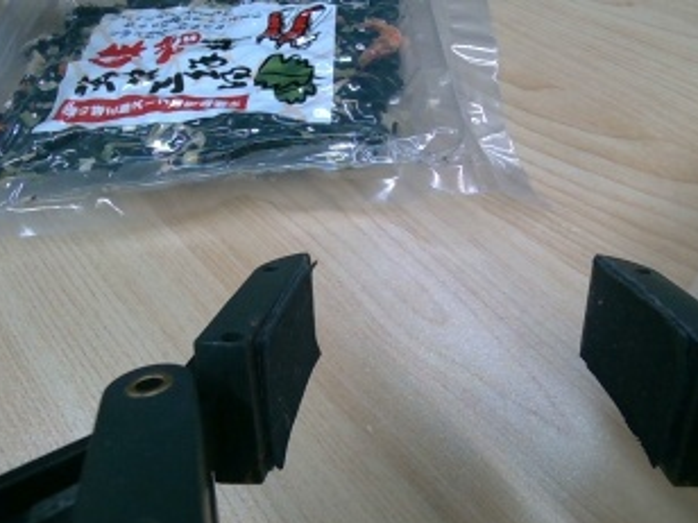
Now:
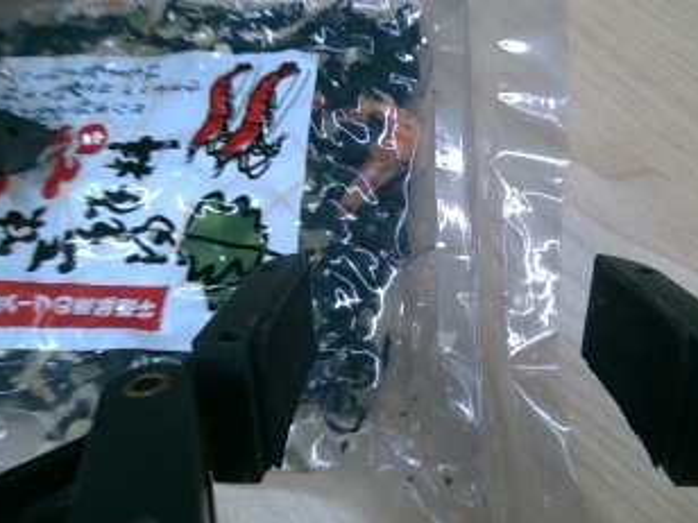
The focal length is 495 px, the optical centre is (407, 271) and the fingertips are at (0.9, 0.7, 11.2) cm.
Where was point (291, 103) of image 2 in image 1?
[322, 20]
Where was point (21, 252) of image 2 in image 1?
[144, 84]
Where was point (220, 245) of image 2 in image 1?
[283, 75]
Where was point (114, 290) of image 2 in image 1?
[211, 98]
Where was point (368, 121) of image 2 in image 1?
[371, 28]
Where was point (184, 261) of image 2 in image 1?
[259, 83]
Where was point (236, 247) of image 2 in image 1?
[293, 76]
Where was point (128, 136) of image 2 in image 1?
[214, 37]
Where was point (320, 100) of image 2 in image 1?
[340, 19]
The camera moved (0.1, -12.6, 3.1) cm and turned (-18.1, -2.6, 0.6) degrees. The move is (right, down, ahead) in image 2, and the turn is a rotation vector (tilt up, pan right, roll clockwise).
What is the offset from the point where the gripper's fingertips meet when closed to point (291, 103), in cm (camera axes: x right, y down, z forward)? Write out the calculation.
Same point in image 1: (322, 20)
Lens distortion: small
With the camera's turn undone = (322, 20) rotated by (18.1, 2.6, -0.6) degrees = (322, -219)
Disparity in y = -219 - 103 = -322 px
Pixels from centre = -219 - 271 = -490 px
Depth = (focal length · move down - pixels from centre · move ahead) / disparity = (495 · (-12.6) - (-490) · 3.1) / (-322) = (-6237 - (-1519)) / (-322) = -4718 / (-322) = 14.7 cm
Right of the camera = (x - centre x) · depth / focal length = (291 - 407) · 14.7 / 495 = -3.4 cm
Down from the camera = (y - centre y) · depth / focal length = (103 - 271) · 14.7 / 495 = -5.0 cm
Offset = (right, down, depth) - fingertips = (-3.4, -5.0, 14.7) - (0.9, 0.7, 11.2) = (-4.3, -5.7, 3.5) cm
Is that point where the fingertips would close? no
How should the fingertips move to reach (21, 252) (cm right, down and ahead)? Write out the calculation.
Same point in image 1: (144, 84)
Lens distortion: small
With the camera's turn undone = (144, 84) rotated by (18.1, 2.6, -0.6) degrees = (121, -115)
Disparity in y = -115 - 252 = -367 px
Pixels from centre = -115 - 271 = -386 px
Depth = (focal length · move down - pixels from centre · move ahead) / disparity = (495 · (-12.6) - (-386) · 3.1) / (-367) = (-6237 - (-1196.6)) / (-367) = -5040.4 / (-367) = 13.7 cm
Right of the camera = (x - centre x) · depth / focal length = (21 - 407) · 13.7 / 495 = -10.7 cm
Down from the camera = (y - centre y) · depth / focal length = (252 - 271) · 13.7 / 495 = -0.5 cm
Offset = (right, down, depth) - fingertips = (-10.7, -0.5, 13.7) - (0.9, 0.7, 11.2) = (-11.6, -1.2, 2.5) cm
Is that point where the fingertips would close? no
